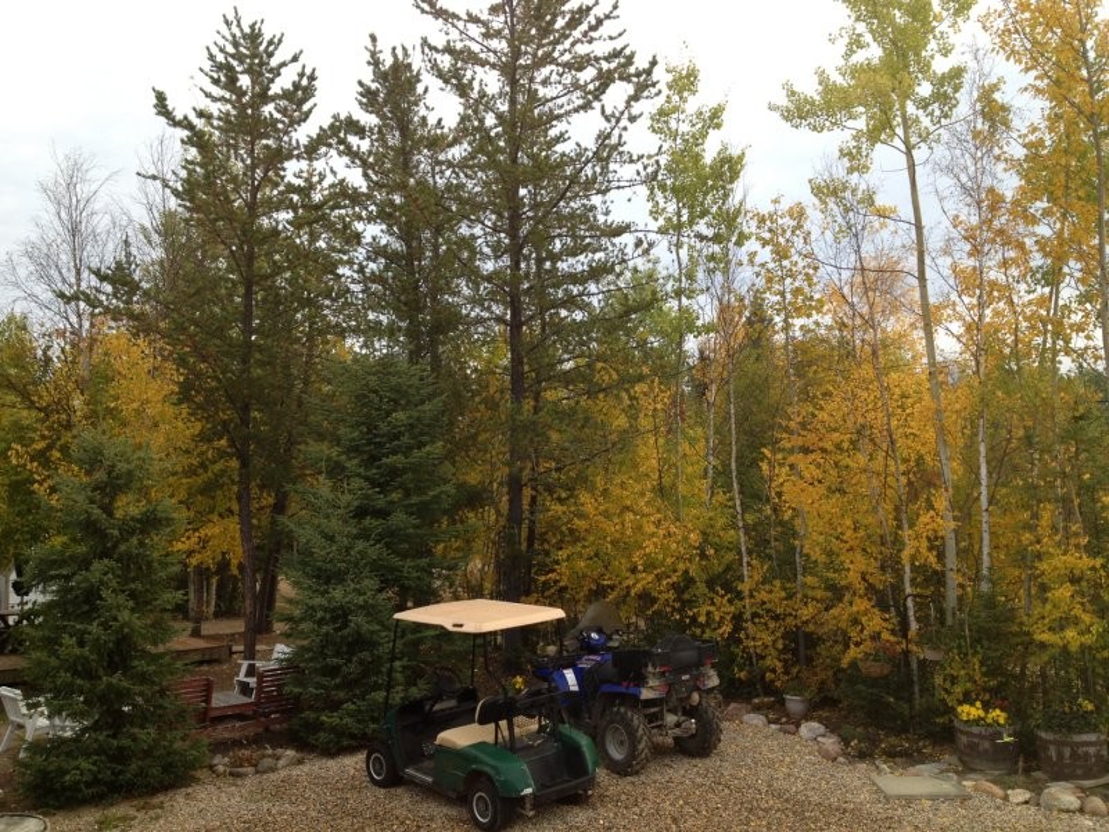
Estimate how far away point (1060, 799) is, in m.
6.961
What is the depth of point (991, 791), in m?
7.373
